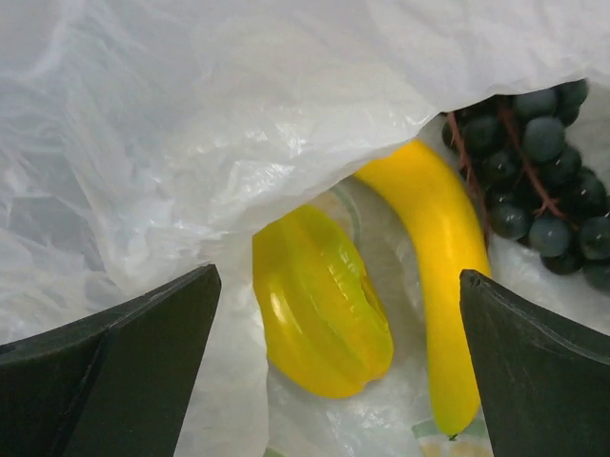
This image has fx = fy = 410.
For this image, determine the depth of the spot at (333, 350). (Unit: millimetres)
195 mm

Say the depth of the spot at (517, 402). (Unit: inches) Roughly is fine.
4 in

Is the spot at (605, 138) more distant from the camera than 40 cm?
No

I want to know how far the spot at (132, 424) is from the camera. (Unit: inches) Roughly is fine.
4 in

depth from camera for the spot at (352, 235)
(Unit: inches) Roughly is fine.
9 in

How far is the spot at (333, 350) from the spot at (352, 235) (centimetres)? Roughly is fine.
6 cm

